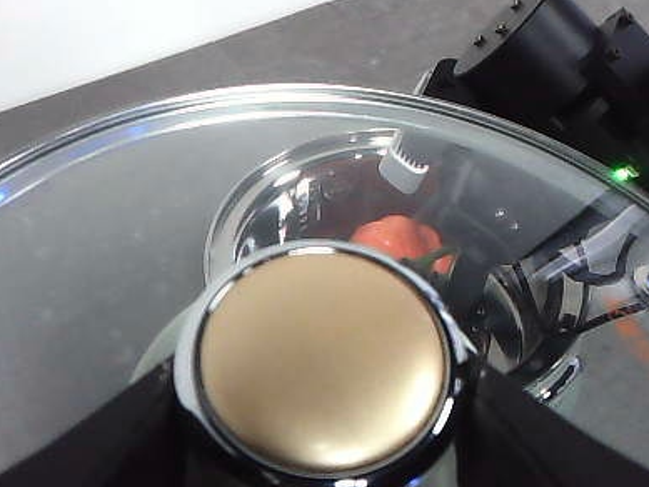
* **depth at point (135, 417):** 10.3 centimeters
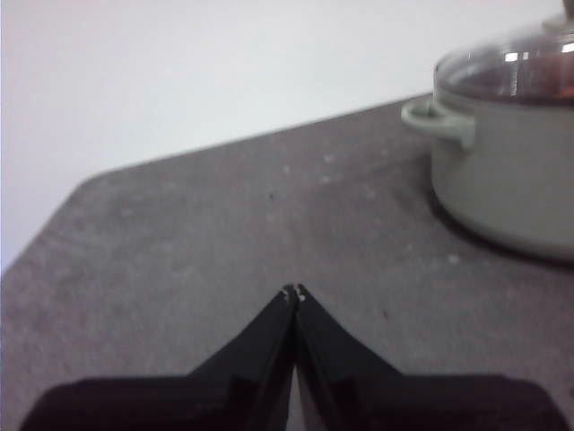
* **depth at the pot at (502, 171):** 30.2 centimeters
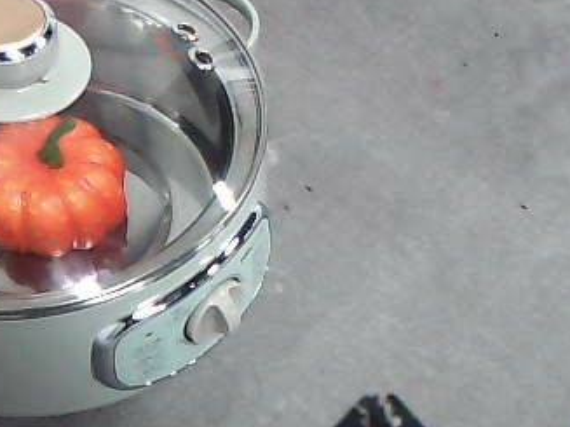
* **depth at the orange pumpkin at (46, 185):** 41.4 centimeters
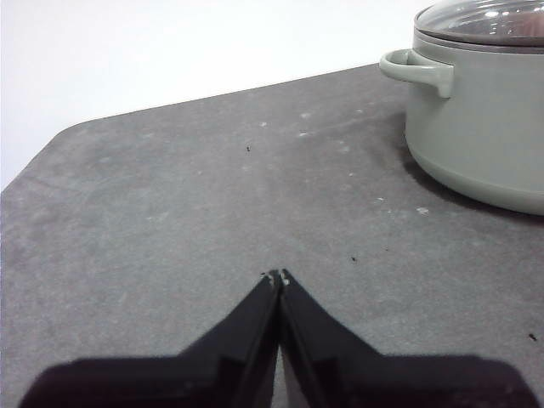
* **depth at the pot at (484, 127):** 28.6 centimeters
